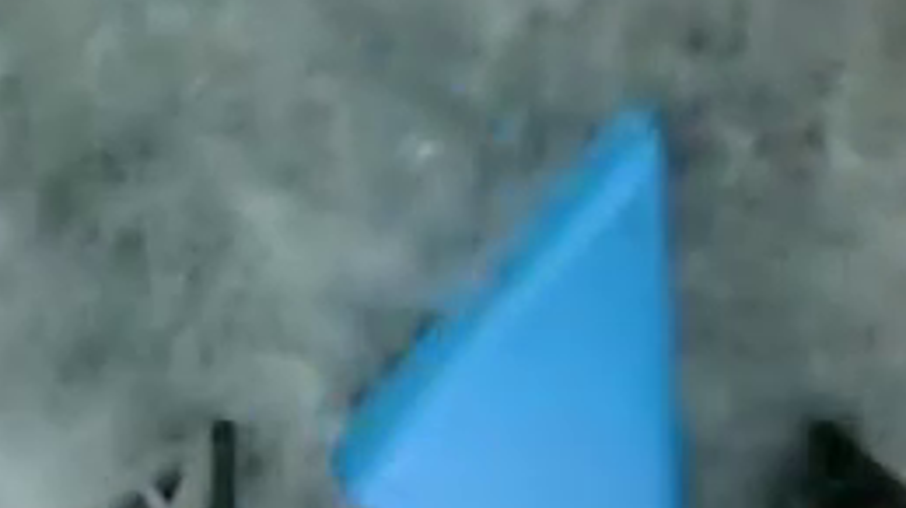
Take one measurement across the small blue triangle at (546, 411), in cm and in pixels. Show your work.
True size ~ 2.5 cm
Edges: (348, 421), (680, 405)
Size in the image = sqrt((680 - 348)**2 + (421 - 405)**2) = 332 px
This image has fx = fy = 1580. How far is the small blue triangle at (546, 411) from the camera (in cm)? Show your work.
Depth = focal length * true size / size in the image = 1580 * 2.5 / 332 = 11.9 cm
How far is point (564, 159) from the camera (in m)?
0.113
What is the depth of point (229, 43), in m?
0.110
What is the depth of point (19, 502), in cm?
12.4
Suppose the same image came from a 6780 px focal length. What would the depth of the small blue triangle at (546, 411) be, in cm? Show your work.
Depth = focal length * true size / size in the image = 6780 * 2.5 / 332 = 51.1 cm
